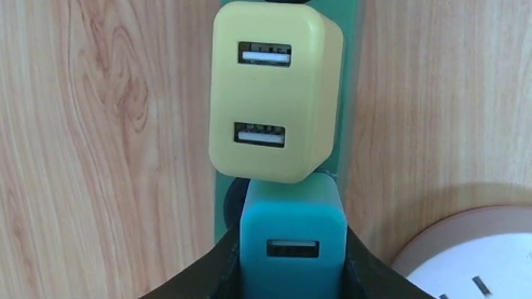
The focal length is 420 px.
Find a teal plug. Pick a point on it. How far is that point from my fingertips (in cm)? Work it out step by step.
Where the fingertips would meet: at (292, 234), depth ≈ 14.9 cm
Teal plug: at (290, 275), depth ≈ 10.4 cm
Forward = object depth - fingertip depth = 10.4 - 14.9 = -4.5 cm
Right of the fingertips ≈ 0.0 cm
Down from the fingertips ≈ 0.4 cm
Straight-line distance = √(forward² + right² + down²) = √((-4.5)² + 0.0² + 0.4²) = 4.5 cm
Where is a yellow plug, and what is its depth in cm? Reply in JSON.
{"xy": [275, 92], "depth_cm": 9.6}
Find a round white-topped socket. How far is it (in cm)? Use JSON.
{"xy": [526, 259], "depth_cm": 13.3}
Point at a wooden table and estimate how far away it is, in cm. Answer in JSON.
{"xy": [73, 130], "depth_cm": 20.1}
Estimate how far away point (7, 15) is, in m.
0.196
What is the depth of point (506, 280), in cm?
13.6
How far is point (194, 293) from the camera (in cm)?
8.5
